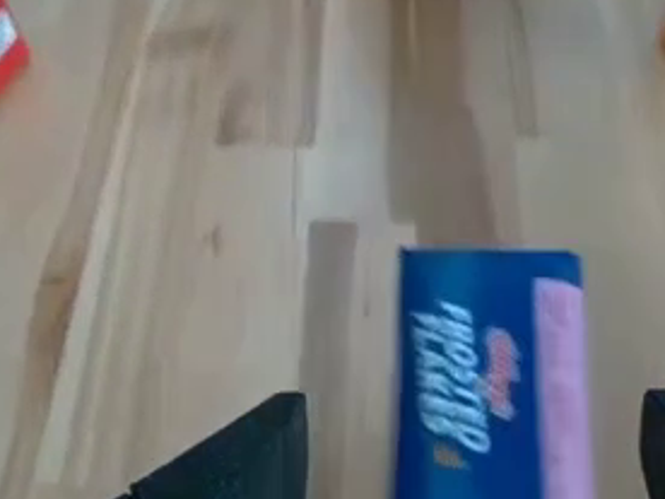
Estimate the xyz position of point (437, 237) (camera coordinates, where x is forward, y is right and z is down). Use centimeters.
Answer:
(32.3, 4.4, -0.5)

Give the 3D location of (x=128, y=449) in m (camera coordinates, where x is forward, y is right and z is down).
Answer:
(0.280, -0.071, 0.071)

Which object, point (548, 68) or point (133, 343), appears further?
point (548, 68)

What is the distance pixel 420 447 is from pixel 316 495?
0.13m

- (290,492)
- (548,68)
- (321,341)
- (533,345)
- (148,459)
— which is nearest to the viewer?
(290,492)

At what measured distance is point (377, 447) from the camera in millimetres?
275

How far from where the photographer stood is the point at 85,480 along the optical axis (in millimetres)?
274

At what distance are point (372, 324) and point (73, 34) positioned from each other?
0.708ft

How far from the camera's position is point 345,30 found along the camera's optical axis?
393 millimetres

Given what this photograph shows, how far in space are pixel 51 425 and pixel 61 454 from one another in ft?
0.04

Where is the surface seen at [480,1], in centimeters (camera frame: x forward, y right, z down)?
(40.3, 7.7, -12.7)

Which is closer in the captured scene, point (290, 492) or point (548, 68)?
point (290, 492)

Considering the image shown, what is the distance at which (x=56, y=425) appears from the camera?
286 mm

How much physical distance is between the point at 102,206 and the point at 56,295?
0.04 m

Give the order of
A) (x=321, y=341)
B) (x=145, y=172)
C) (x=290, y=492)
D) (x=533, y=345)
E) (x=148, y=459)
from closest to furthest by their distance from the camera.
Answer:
(x=290, y=492)
(x=533, y=345)
(x=148, y=459)
(x=321, y=341)
(x=145, y=172)

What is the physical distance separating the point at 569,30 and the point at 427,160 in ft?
0.37

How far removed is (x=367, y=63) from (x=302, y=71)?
0.03m

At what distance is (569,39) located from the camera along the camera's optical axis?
0.39 metres

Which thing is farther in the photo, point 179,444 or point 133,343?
point 133,343

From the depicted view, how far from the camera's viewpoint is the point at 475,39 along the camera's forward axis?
38.7cm

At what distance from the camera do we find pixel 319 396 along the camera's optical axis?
28.7 cm

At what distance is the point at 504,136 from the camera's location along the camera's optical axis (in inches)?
13.85

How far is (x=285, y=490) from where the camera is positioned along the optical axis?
0.303 feet
